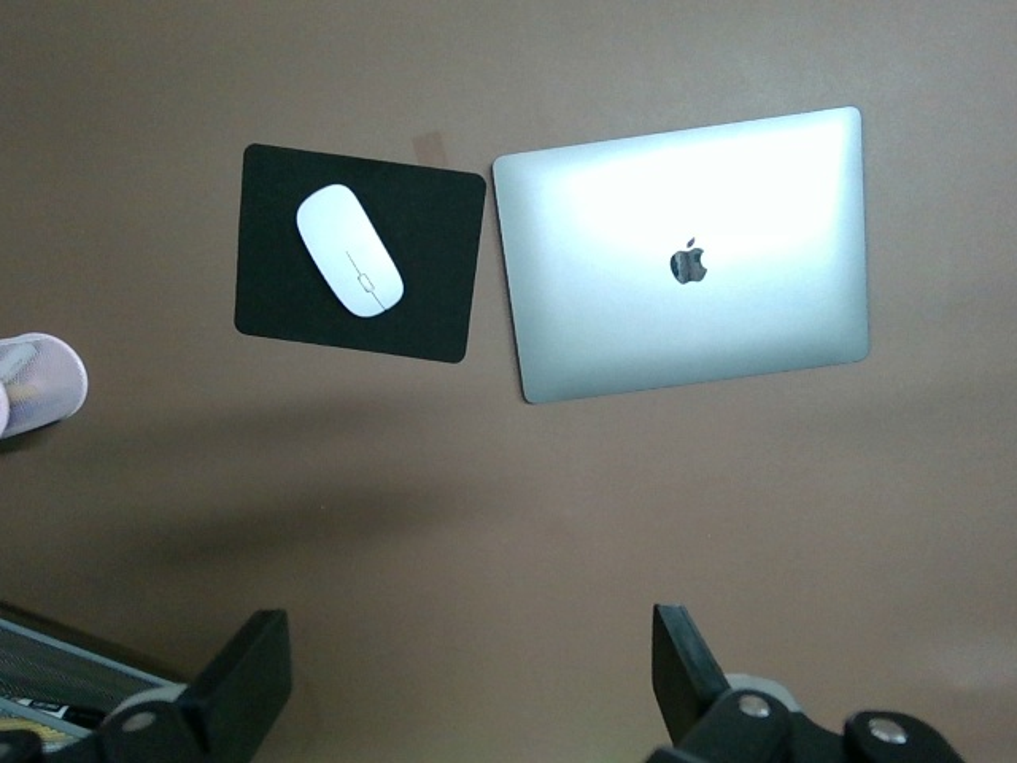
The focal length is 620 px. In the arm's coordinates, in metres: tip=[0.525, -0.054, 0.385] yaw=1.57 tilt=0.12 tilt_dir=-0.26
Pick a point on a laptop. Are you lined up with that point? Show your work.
Laptop: at (690, 255)
Where the gripper would land: (515, 369)
Error right in the image ≈ 0.151 m
Error up in the image ≈ 0.096 m
Image right, in the arm's axes = (cos(yaw), sin(yaw)) = (cos(1.57), sin(1.57)) = (0.001, 1.000)
Image up, in the arm's axes = (-sin(yaw), cos(yaw)) = (-1.000, 0.001)
Move = error right × image right + error up × image up = 0.151 × (0.001, 1.000) + 0.096 × (-1.000, 0.001) = (-0.096, 0.151) m
Goal = tip + move = (0.525, -0.054) + (-0.096, 0.151) = (0.429, 0.097) m
Length of the move = √((-0.096)² + 0.151²) = 0.179 m
Lined up (within 0.02 m)? 0.179 ≥ 0.02, so no
